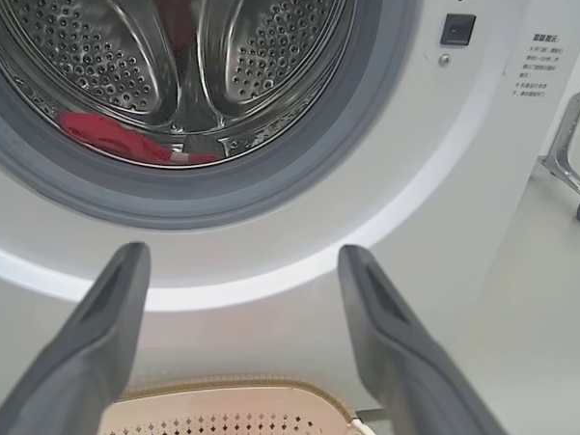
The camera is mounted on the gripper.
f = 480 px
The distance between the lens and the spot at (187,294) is 40 cm.
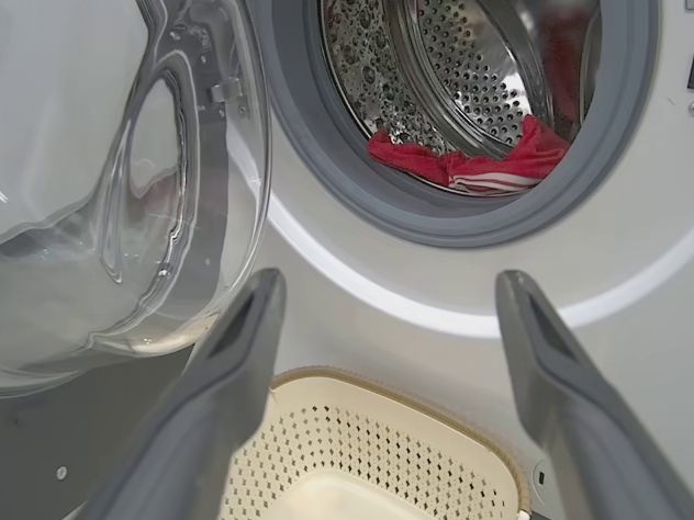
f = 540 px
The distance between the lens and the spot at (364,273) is 51 cm.
